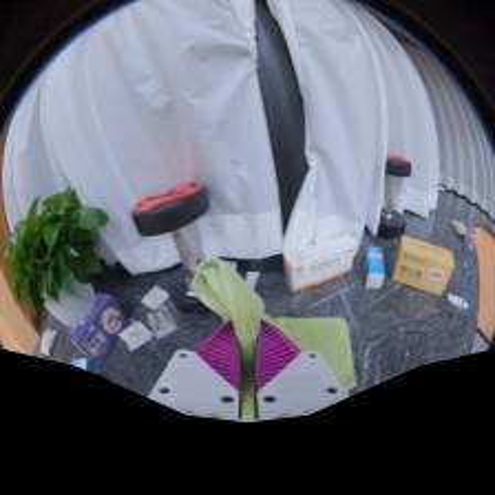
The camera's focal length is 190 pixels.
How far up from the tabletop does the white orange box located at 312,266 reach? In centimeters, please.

Roughly 8 cm

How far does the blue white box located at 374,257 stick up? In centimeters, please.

Roughly 4 cm

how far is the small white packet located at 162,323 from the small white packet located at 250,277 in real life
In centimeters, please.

Roughly 25 cm

